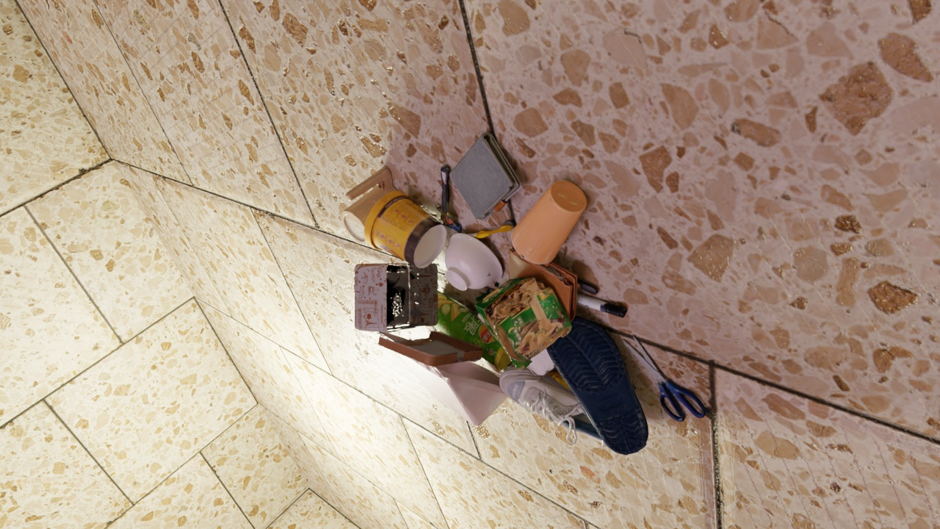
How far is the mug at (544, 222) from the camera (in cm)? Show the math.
Opposite edges: (581, 188), (522, 258)
Physical size across the view ≈ 13.5 cm
Size in pixels = √((581 − 522)² + (258 − 188)²) = 92 px
Focal length ≈ 670 px
Distance from the camera = focal length × physical size / size in pixels = 670 × 13.5 / 92 = 98.3 cm
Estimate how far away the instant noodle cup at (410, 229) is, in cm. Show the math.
Opposite edges: (370, 210), (441, 251)
Physical size across the view ≈ 15.1 cm
Size in pixels = √((441 − 370)² + (251 − 210)²) = 82 px
Distance from the camera = focal length × physical size / size in pixels = 670 × 15.1 / 82 = 123.4 cm
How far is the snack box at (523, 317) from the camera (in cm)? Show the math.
Opposite edges: (504, 284), (546, 348)
Physical size across the view ≈ 12.6 cm
Size in pixels = √((546 − 504)² + (348 − 284)²) = 77 px
Distance from the camera = focal length × physical size / size in pixels = 670 × 12.6 / 77 = 109.6 cm
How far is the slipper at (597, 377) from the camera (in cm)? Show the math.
Opposite edges: (571, 326), (646, 445)
Physical size across the view ≈ 23.7 cm
Size in pixels = √((646 − 571)² + (445 − 326)²) = 141 px
Distance from the camera = focal length × physical size / size in pixels = 670 × 23.7 / 141 = 112.6 cm
